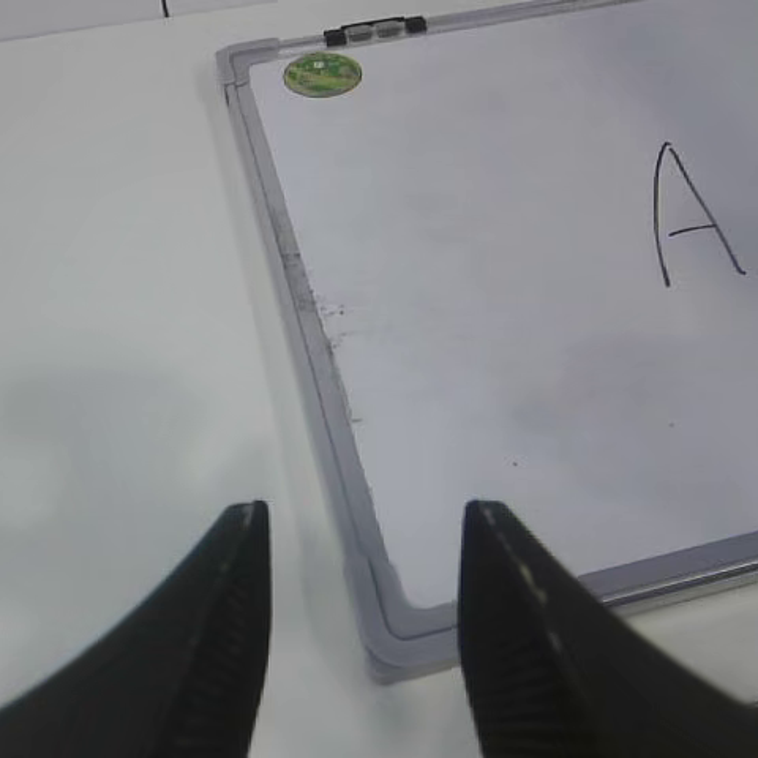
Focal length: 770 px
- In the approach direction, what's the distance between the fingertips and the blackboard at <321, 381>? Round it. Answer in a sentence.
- Ignoring sideways offset, the blackboard at <321, 381> is ahead of the fingertips along the gripper's axis by 25 centimeters.
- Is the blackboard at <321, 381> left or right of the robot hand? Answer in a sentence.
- In the photo, the blackboard at <321, 381> is found to the left of the gripper.
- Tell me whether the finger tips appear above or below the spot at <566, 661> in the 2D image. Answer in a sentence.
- The finger tips appear above the spot at <566, 661> in the 2D image.
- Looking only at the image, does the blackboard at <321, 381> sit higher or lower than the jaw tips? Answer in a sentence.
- In the image, the blackboard at <321, 381> appears higher than the jaw tips.
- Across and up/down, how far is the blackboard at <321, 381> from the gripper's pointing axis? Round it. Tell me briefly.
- Move 2 centimeters to the left and 7 centimeters down.
